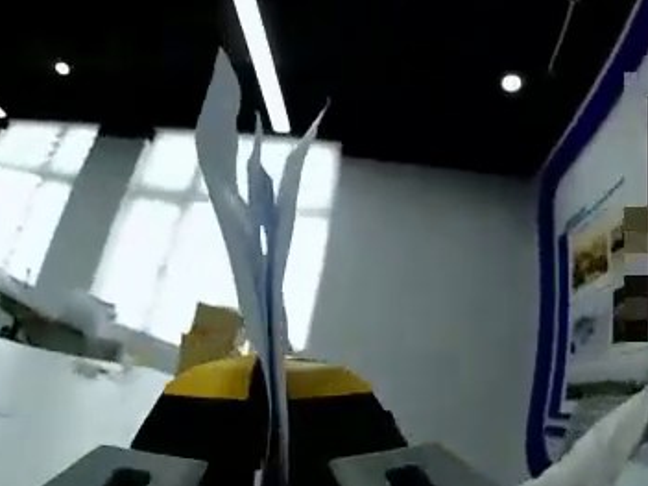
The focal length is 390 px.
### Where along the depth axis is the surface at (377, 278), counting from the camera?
269 cm

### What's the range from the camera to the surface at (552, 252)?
231 cm

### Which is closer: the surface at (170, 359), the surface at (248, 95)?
the surface at (170, 359)

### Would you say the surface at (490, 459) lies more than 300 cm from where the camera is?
no

